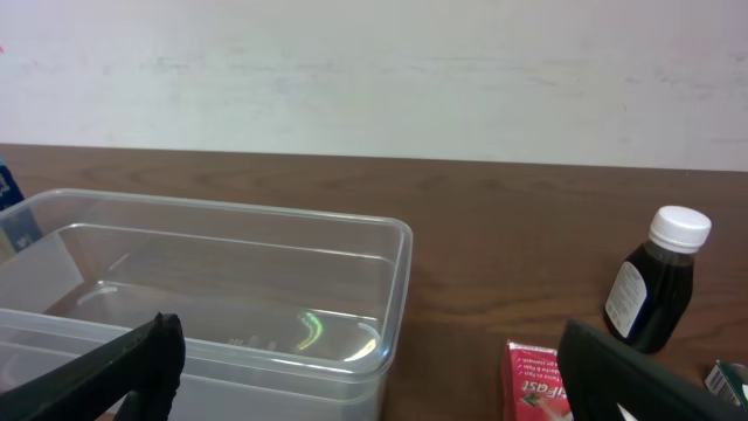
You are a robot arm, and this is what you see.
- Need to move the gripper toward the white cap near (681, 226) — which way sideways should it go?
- Right.
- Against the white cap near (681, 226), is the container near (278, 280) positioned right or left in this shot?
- Left.
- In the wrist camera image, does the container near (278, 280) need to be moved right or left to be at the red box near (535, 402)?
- Right.
